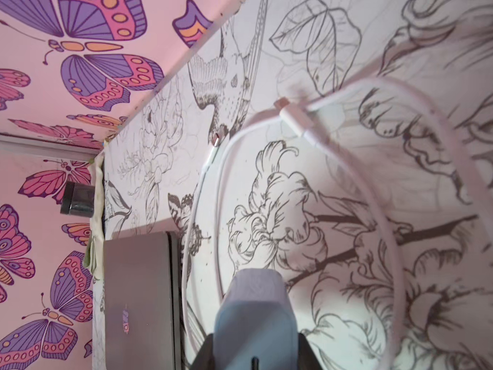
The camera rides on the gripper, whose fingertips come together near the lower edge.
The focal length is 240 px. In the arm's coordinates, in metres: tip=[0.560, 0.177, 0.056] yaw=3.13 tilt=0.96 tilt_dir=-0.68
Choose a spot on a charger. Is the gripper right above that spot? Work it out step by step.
Charger: pixel (256, 328)
Where the gripper would land: (318, 322)
Offset right in the picture: about 0.012 m (measured parallel to the ground, though from here the point appears left of the landing spot)
Offset up in the picture: about 0.014 m (measured parallel to the ground, though from here the point appears below the landing spot)
Picture right, in the arm's axes = (cos(yaw), sin(yaw)) = (cos(3.13), sin(3.13)) = (-1.000, 0.012)
Picture up, in the arm's axes = (-sin(yaw), cos(yaw)) = (-0.012, -1.000)
Move = offset right * picture right + offset up * picture up = 0.012 * (-1.000, 0.012) + 0.014 * (-0.012, -1.000) = (-0.012, -0.014) m
Goal = tip + move = (0.560, 0.177) + (-0.012, -0.014) = (0.548, 0.163) m
Length of the move = sqrt((-0.012)^2 + (-0.014)^2) = 0.018 m
Lined up (within 0.02 m)? 0.018 < 0.02, so yes
